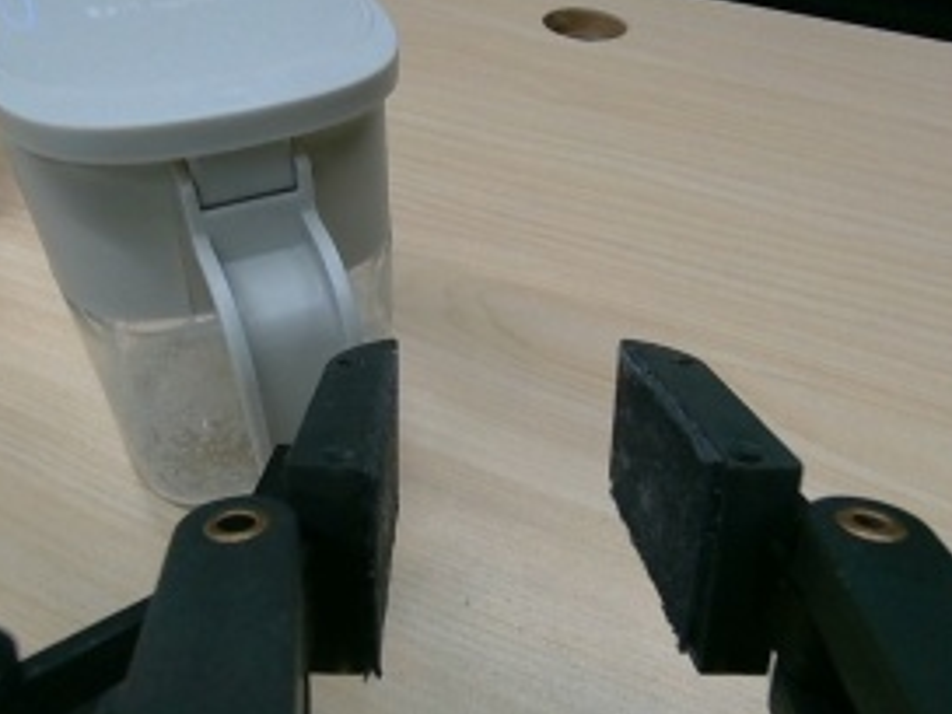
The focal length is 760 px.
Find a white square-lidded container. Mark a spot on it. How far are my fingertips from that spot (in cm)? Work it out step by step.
Where the fingertips would meet: at (503, 397), depth ≈ 11.2 cm
White square-lidded container: at (183, 64), depth ≈ 13.1 cm
Ahead = object depth − fingertip depth = 13.1 − 11.2 = 1.9 cm
Right of the fingertips ≈ -5.4 cm
Down from the fingertips ≈ -5.6 cm
Straight-line distance = √(ahead² + right² + down²) = √(1.9² + (-5.4)² + (-5.6)²) = 8.0 cm
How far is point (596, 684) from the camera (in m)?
0.170
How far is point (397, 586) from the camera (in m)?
0.186
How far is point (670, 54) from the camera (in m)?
0.419
